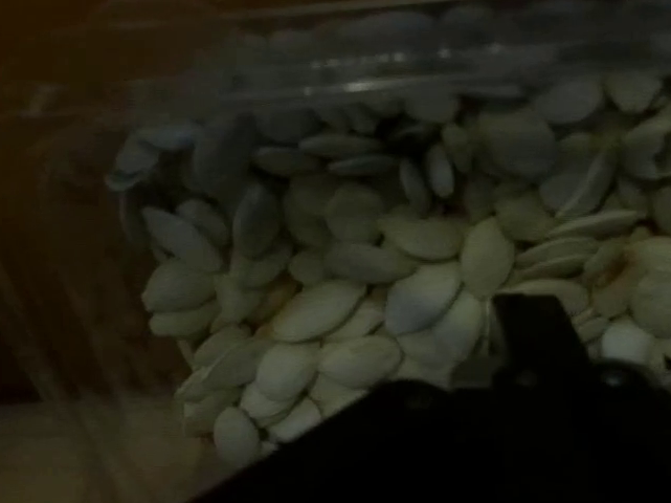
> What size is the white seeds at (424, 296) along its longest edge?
Approx. 2.0 cm.
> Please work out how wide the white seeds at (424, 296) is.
Approx. 1.2 cm.
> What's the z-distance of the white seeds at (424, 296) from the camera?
Approx. 16.9 cm.
